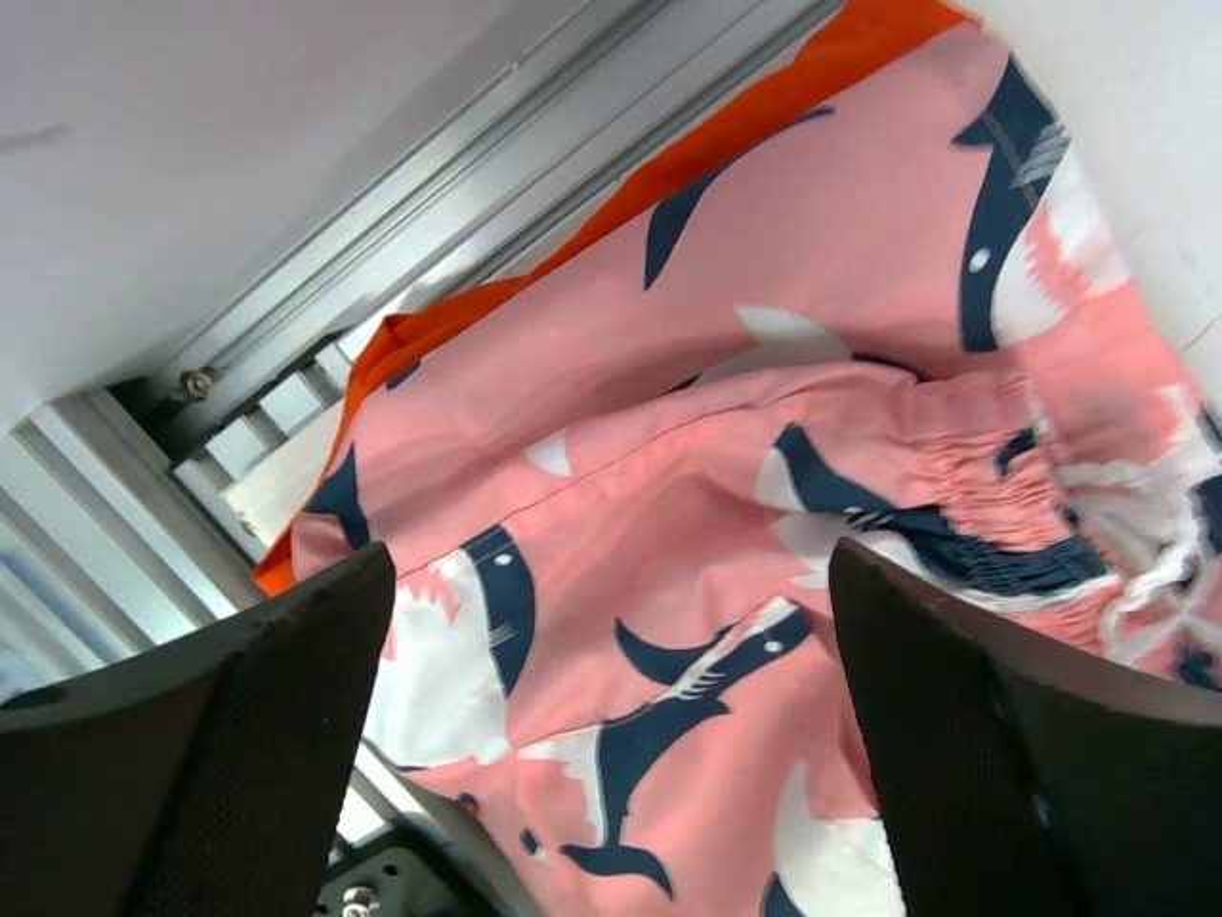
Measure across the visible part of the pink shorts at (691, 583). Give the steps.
Real span ≈ 23.3 cm
Endpoints: (411, 776), (1134, 281)
Span in pixels = √((1134 − 411)² + (776 − 281)²) = 876 px
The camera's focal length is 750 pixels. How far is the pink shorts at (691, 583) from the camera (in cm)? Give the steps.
Distance from the camera = focal length × real span / span in pixels = 750 × 23.3 / 876 = 19.9 cm
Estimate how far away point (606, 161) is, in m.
0.26
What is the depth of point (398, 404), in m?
0.19
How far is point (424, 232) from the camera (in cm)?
27.1
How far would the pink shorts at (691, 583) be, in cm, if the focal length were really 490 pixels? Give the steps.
Distance from the camera = focal length × real span / span in pixels = 490 × 23.3 / 876 = 13.0 cm
